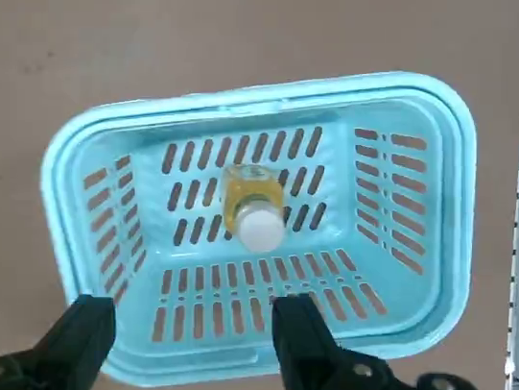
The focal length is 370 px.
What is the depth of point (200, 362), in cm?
31.2
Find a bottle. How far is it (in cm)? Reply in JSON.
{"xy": [253, 190], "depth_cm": 35.1}
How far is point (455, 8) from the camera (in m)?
0.420
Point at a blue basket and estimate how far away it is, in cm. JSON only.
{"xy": [371, 152], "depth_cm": 39.5}
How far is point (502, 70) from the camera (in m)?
0.437
